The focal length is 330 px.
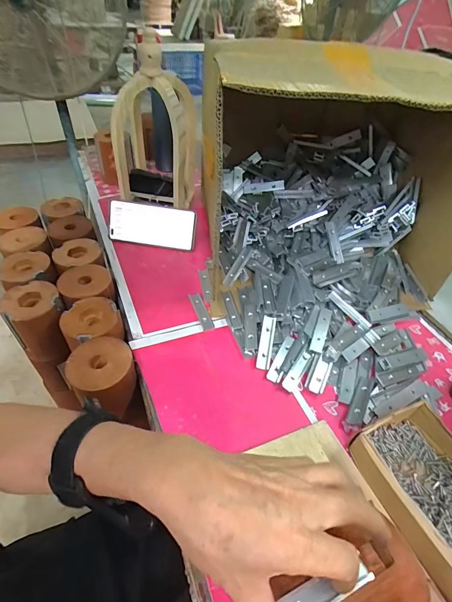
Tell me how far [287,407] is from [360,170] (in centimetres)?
51.3

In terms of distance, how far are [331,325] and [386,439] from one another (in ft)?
0.56

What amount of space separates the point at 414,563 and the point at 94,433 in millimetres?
258

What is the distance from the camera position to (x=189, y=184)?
2.197 feet

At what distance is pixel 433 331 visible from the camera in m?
0.55

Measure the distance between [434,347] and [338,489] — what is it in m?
0.38

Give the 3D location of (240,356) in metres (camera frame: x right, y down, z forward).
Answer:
(0.020, 0.080, 0.471)

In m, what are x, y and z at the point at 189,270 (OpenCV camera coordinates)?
(-0.065, -0.054, 0.591)

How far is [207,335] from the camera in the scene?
0.49 meters

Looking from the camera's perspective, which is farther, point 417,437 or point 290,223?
point 290,223

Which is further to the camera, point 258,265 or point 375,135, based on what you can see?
point 375,135

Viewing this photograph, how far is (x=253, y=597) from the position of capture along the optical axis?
19.7 cm

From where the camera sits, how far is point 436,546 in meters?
0.29

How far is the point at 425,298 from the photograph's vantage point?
1.854 feet

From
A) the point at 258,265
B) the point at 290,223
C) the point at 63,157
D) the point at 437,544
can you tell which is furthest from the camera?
the point at 63,157

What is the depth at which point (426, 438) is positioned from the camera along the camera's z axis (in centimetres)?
39.8

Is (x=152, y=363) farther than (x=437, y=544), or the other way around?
(x=152, y=363)

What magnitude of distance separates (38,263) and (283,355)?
425mm

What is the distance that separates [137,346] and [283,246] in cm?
33.8

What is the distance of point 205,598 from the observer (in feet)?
0.93

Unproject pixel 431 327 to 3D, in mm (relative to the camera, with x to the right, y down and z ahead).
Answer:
(343, 44, 552)

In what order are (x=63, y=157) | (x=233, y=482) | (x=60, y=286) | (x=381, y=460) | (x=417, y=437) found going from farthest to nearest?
(x=63, y=157) → (x=60, y=286) → (x=417, y=437) → (x=381, y=460) → (x=233, y=482)

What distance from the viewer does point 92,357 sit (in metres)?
0.42
